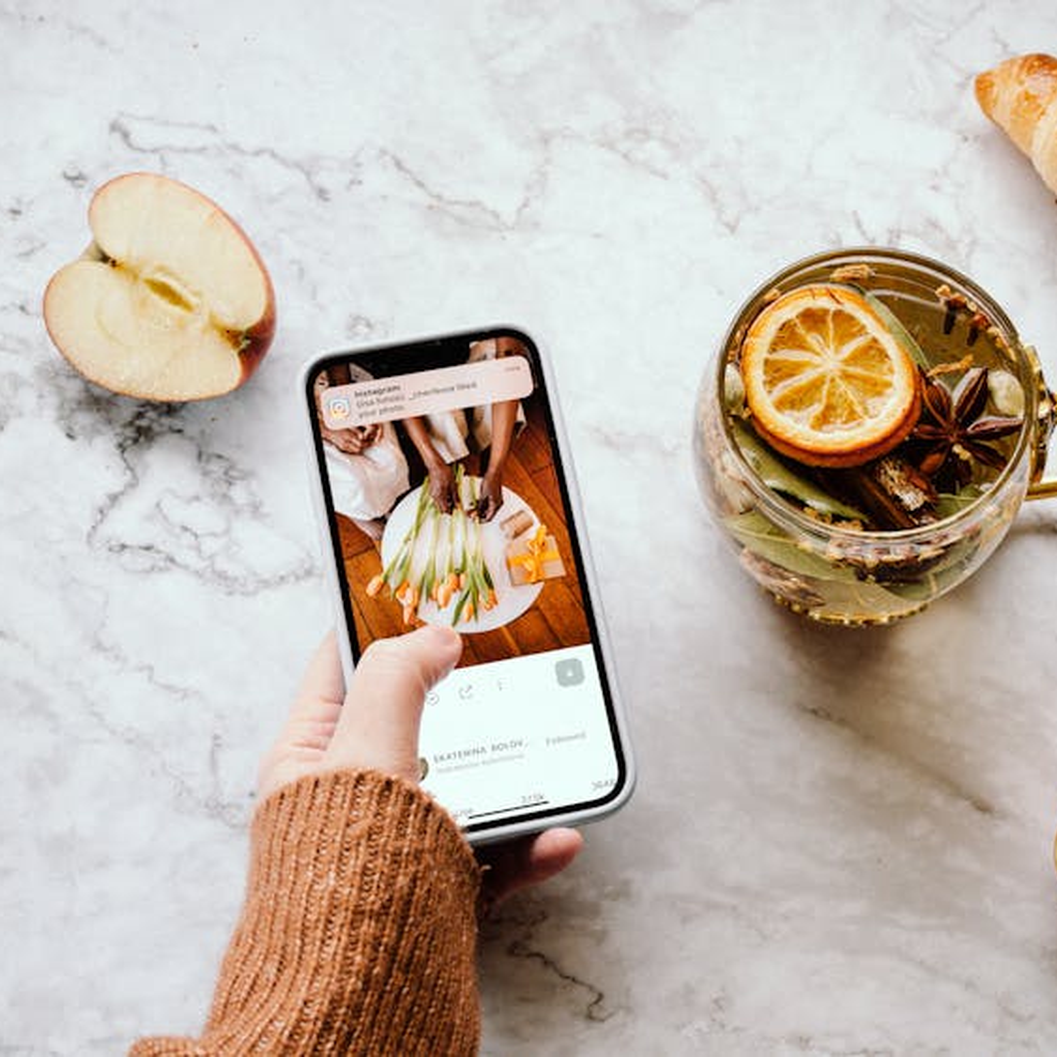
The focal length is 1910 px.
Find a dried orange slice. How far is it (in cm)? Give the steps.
Position in the image: (828, 378)
Edges: (774, 301), (885, 453)
Size in pixels = sqrt((885 - 774)**2 + (453 - 301)**2) = 188 px
Real size ~ 5.2 cm
Distance = focal length * real size / size in pixels = 1910 * 5.2 / 188 = 52.8 cm
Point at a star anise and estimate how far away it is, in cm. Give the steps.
Position in the image: (960, 430)
Edges: (950, 490), (971, 368)
Size in pixels = sqrt((971 - 950)**2 + (490 - 368)**2) = 124 px
Real size ~ 3.5 cm
Distance = focal length * real size / size in pixels = 1910 * 3.5 / 124 = 53.9 cm
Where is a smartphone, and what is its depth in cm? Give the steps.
Position in the image: (474, 567)
Edges: (398, 342), (556, 823)
Size in pixels = sqrt((556 - 398)**2 + (823 - 342)**2) = 506 px
Real size ~ 15.3 cm
Distance = focal length * real size / size in pixels = 1910 * 15.3 / 506 = 57.8 cm
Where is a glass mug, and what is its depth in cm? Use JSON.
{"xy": [907, 552], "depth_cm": 52.9}
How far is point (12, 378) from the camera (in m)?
0.624
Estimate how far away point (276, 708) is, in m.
0.608
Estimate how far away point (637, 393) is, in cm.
62.4
